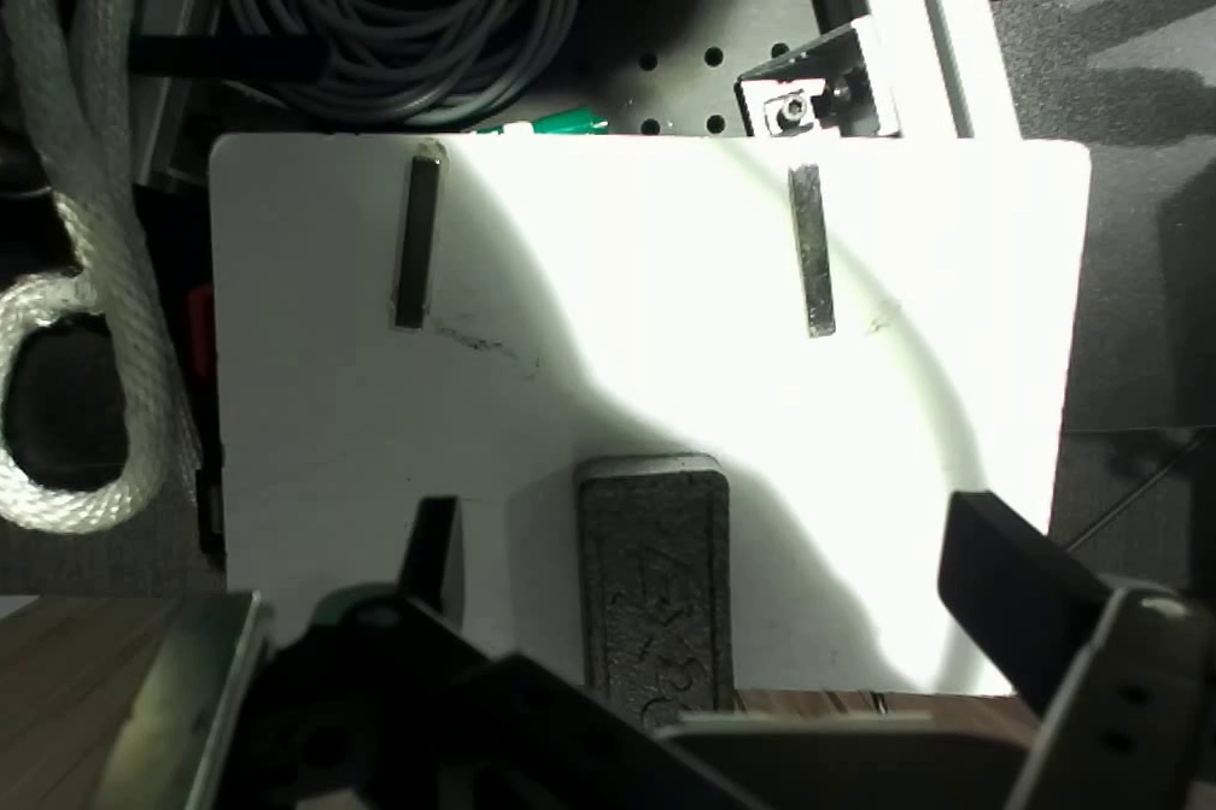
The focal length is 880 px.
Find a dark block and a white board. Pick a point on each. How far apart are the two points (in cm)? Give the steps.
Dark block: at (654, 577), depth: about 30.0 cm
White board: at (356, 447), depth: about 32.2 cm
Offset in the image plane: about 11.4 cm
Depth offset = 32.2 - 30.0 = 2.2 cm
Straight-line distance = sqrt(offset in the image plane^2 + depth offset^2) = sqrt(11.4^2 + 2.2^2) = 11.6 cm
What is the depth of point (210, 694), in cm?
9.7
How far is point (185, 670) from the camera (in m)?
0.100
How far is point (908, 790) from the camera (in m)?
0.087
